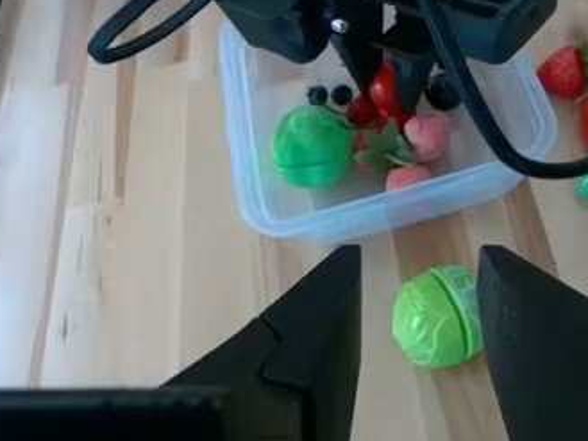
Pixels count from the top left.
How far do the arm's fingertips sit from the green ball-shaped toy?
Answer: Around 18.8 cm to the green ball-shaped toy.
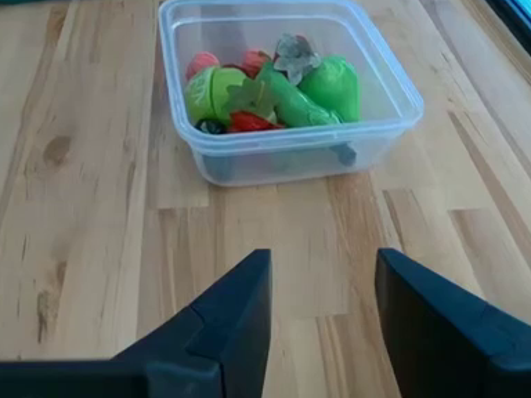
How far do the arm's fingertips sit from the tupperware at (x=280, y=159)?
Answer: Around 20.7 cm to the tupperware.
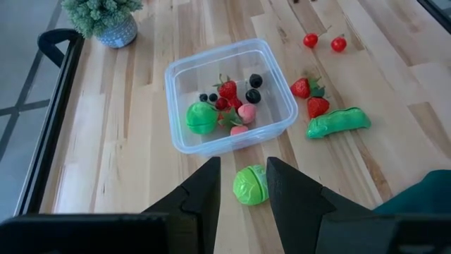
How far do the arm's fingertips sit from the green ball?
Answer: Around 18.8 cm to the green ball.
